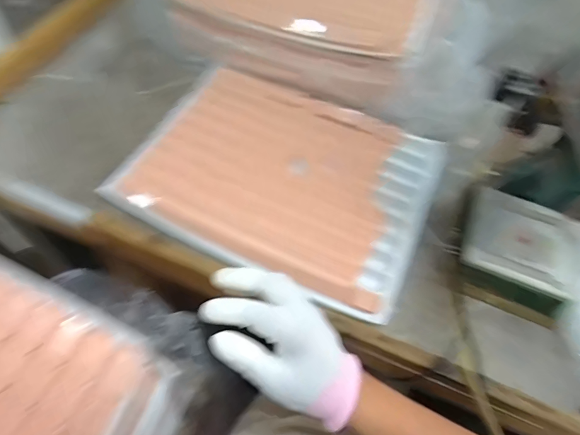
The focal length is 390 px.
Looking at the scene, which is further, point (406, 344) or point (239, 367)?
point (406, 344)

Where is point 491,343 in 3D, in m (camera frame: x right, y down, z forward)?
(0.242, 0.153, 0.488)

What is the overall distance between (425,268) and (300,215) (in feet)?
0.567

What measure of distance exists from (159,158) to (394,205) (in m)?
0.337

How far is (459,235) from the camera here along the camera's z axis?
51.0 centimetres

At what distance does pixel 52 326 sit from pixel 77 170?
285mm

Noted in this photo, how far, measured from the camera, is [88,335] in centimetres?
35.0

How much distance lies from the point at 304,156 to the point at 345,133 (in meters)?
0.076

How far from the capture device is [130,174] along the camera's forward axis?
522 mm

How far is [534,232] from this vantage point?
0.499 meters

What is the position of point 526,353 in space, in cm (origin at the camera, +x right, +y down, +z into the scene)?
(27.6, 15.9, 47.4)

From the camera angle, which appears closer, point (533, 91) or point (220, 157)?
point (533, 91)

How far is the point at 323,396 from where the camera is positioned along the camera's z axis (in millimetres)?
294

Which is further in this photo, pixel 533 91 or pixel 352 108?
pixel 352 108

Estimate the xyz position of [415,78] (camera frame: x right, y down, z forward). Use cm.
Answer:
(17.8, -19.8, 56.7)

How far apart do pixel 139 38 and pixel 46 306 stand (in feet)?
1.665

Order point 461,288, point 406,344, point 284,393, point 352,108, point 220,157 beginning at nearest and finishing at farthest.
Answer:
point 284,393
point 406,344
point 461,288
point 220,157
point 352,108

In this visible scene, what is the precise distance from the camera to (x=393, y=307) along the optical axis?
470 millimetres

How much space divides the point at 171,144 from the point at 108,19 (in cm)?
29.3

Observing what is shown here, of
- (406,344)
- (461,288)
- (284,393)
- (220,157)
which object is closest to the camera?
(284,393)

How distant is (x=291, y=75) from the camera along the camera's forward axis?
62.0 centimetres

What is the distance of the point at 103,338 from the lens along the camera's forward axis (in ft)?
1.151

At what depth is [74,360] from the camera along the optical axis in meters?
0.337
